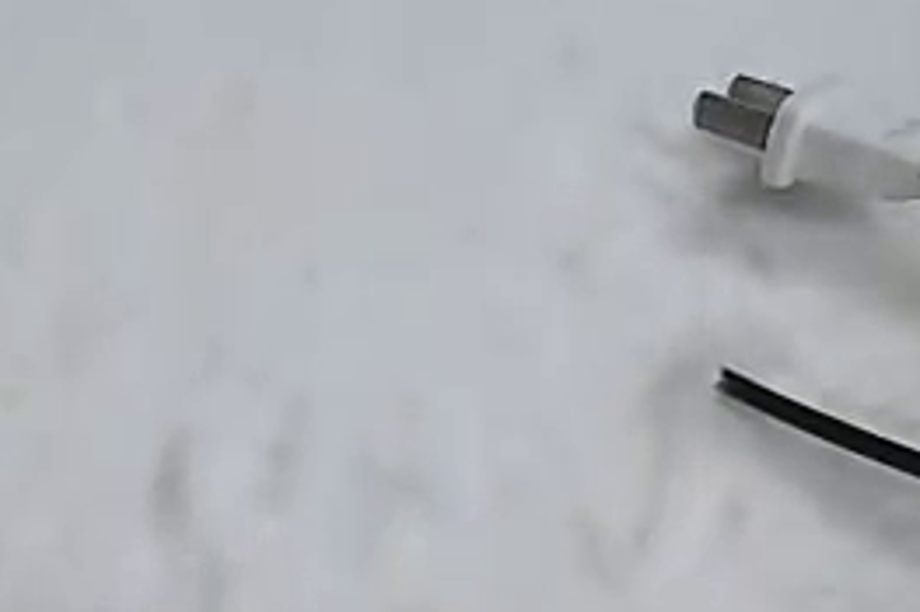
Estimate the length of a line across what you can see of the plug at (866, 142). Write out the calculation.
Actual size: about 1.3 cm
Opposite edges: (859, 193), (872, 106)
Size in pixels = sqrt((872 - 859)^2 + (193 - 106)^2) = 88 px
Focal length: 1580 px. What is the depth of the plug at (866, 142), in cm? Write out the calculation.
Depth = focal length * actual size / size in pixels = 1580 * 1.3 / 88 = 23.3 cm
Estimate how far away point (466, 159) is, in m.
0.26
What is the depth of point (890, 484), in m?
0.23
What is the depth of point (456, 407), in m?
0.24
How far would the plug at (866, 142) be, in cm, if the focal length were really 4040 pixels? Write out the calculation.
Depth = focal length * actual size / size in pixels = 4040 * 1.3 / 88 = 59.7 cm
